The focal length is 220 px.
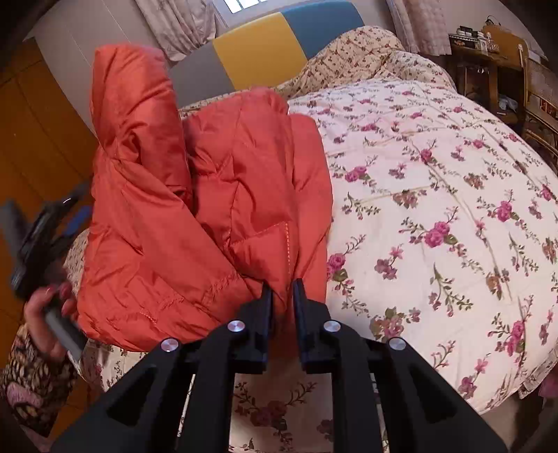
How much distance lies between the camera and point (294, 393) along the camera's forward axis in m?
0.128

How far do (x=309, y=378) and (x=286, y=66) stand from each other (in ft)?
3.593

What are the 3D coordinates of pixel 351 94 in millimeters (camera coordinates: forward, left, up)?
(382, -160, 307)

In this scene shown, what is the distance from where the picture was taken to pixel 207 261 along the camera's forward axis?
0.460ft

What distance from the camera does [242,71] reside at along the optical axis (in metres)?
0.801

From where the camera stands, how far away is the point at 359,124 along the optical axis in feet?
0.999

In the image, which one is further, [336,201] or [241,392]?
[336,201]

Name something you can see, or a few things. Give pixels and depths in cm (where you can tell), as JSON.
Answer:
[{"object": "wooden wardrobe", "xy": [31, 139]}, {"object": "orange puffer jacket", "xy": [209, 195]}, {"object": "flowered bed", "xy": [436, 195], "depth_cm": 17.4}]

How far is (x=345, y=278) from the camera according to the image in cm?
16.9

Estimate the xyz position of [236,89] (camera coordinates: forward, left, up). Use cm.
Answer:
(85.6, 20.5, 70.2)

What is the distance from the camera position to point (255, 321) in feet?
0.289

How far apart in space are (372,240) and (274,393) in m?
0.154

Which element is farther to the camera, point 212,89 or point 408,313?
point 212,89

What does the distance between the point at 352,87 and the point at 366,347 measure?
724 mm

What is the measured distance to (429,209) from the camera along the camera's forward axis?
0.170 metres

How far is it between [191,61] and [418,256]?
1.228 meters

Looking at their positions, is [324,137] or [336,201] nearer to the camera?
[336,201]

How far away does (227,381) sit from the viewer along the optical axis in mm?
53
